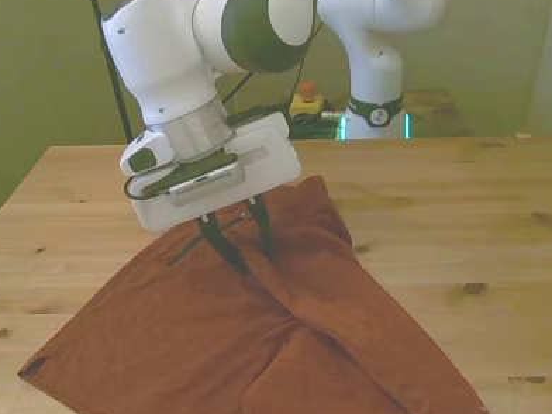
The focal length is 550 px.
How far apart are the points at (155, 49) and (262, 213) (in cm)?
23.0
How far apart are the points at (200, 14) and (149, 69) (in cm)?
8.6
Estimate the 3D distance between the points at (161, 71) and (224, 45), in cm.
6.9
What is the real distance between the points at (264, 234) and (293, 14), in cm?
26.9
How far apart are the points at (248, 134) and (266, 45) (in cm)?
11.5
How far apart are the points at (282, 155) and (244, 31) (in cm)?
15.5
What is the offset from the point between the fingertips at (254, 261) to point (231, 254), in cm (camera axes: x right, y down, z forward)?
-2.7, -1.2, -2.0
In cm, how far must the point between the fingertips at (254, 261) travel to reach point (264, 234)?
4.8
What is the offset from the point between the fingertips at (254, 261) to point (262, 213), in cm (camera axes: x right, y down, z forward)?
1.3, -6.4, -3.9
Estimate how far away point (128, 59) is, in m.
0.553
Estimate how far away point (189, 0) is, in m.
0.595
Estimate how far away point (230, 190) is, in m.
0.643
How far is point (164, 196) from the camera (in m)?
0.639
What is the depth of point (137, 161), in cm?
60.3
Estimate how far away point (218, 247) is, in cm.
68.0
